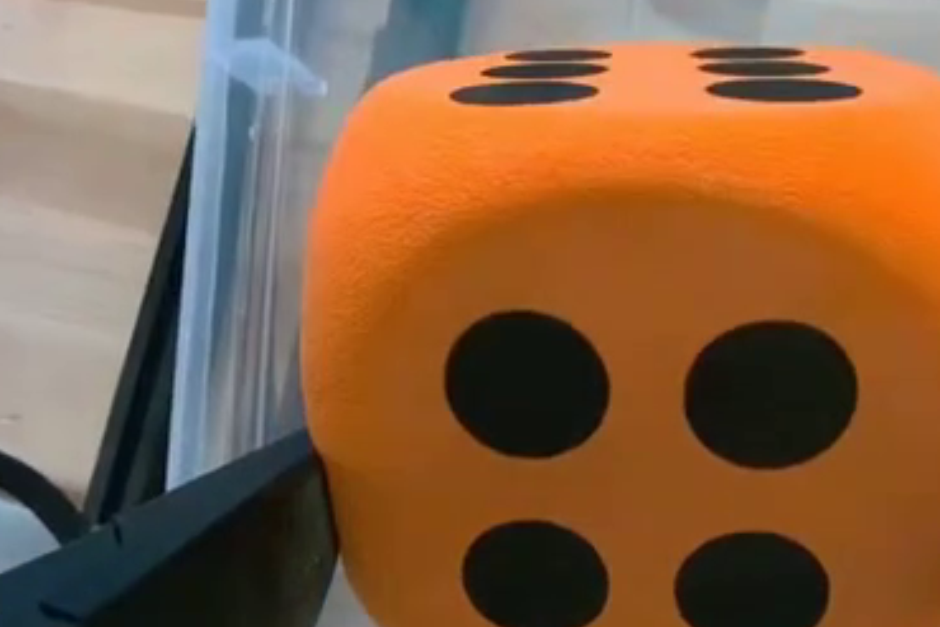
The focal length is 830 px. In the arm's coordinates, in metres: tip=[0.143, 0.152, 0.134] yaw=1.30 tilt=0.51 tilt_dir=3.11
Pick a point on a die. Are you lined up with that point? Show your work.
Die: at (664, 272)
Going straight down, the gripper lands at: (654, 450)
Error right in the image ~ 0.002 m
Error up in the image ~ 0.018 m
Image right, in the arm's axes = (cos(yaw), sin(yaw)) = (cos(1.30), sin(1.30)) = (0.267, 0.964)
Image up, in the arm's axes = (-sin(yaw), cos(yaw)) = (-0.964, 0.267)
Move = error right * image right + error up * image up = 0.002 * (0.267, 0.964) + 0.018 * (-0.964, 0.267) = (-0.017, 0.007) m
Target = tip + move = (0.143, 0.152) + (-0.017, 0.007) = (0.126, 0.159) m
Length of the move = sqrt((-0.017)**2 + 0.007**2) = 0.018 m
Lined up (within 0.02 m)? 0.018 < 0.02, so yes
